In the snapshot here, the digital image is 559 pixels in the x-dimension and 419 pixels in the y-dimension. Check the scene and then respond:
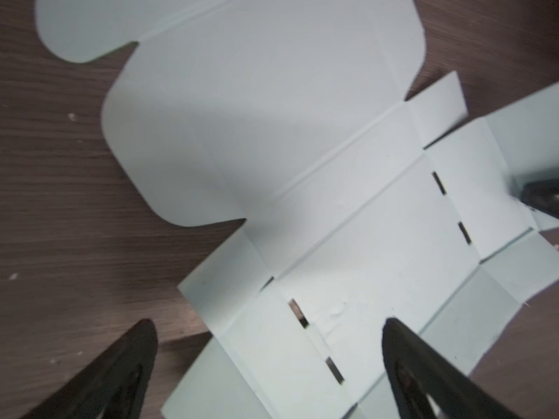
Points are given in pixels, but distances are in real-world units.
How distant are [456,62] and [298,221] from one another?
181mm

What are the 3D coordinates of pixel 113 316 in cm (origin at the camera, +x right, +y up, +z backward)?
(-8.5, -5.1, -11.8)

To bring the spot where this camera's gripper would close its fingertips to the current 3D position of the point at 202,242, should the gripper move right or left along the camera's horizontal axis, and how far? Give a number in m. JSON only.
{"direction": "left", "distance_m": 0.038}

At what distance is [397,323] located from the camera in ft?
0.27

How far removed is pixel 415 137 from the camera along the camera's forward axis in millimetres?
181

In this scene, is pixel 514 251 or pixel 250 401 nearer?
pixel 250 401

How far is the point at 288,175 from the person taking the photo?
0.479 feet

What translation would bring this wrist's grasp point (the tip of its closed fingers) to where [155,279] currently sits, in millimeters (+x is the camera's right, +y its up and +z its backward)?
(-60, 12, -28)

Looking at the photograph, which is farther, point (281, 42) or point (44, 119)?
point (281, 42)

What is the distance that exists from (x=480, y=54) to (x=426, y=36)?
0.207 ft

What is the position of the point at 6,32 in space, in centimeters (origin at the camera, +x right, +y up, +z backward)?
(-11.9, 7.1, -9.2)

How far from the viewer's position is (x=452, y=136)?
0.20m

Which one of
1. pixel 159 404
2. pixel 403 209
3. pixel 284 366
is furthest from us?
pixel 403 209

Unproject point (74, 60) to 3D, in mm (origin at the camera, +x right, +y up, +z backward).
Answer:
(-96, 65, -102)

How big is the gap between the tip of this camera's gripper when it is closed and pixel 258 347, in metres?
0.06

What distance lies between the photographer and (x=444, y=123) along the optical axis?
0.19 meters

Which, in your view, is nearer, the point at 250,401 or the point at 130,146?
the point at 130,146

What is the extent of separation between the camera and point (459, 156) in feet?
0.66

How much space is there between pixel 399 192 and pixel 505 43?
17.3 centimetres

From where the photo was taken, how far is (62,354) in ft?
0.36

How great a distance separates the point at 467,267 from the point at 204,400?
225mm

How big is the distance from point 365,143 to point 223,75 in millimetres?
102

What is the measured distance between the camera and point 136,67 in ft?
0.36

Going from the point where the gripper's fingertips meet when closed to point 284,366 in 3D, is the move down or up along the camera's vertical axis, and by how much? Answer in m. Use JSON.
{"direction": "down", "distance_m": 0.048}

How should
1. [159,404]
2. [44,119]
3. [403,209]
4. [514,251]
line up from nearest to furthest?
[44,119] < [159,404] < [403,209] < [514,251]

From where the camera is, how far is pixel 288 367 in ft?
0.52
